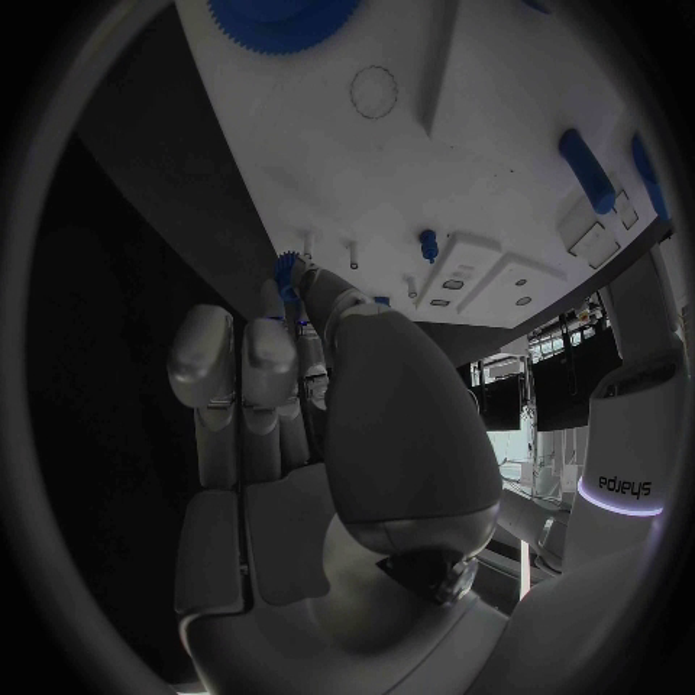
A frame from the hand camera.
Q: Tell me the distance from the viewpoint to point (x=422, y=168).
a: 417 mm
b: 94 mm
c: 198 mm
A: b
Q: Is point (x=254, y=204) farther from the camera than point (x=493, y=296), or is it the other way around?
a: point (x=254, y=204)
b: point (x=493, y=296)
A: b
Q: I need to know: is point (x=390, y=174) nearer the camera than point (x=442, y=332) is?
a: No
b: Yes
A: b
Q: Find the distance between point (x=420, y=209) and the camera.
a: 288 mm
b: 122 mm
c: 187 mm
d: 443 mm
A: b
